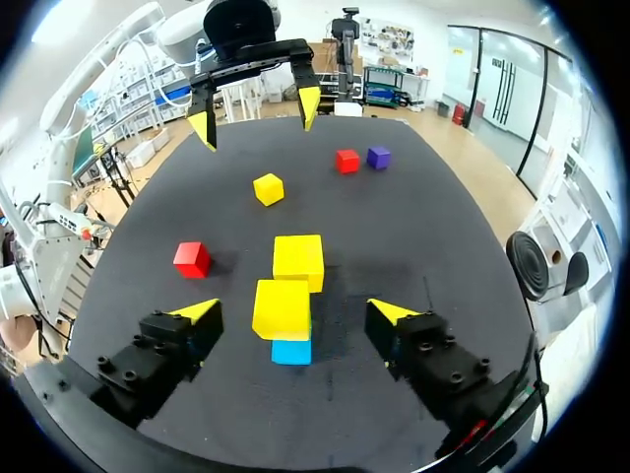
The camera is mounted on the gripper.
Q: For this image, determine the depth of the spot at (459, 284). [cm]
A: 19.1 cm from the camera.
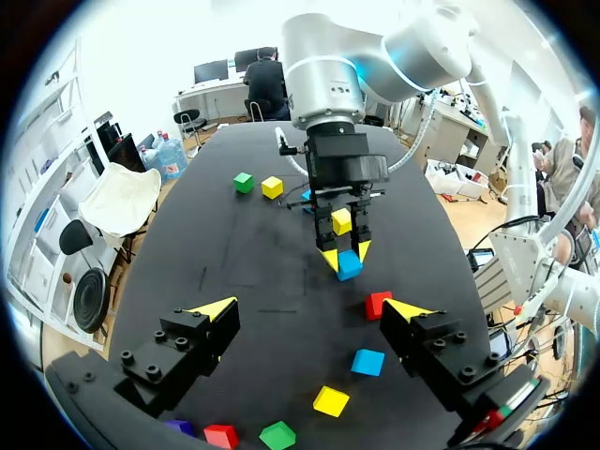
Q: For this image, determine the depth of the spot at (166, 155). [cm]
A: 144.4 cm from the camera.
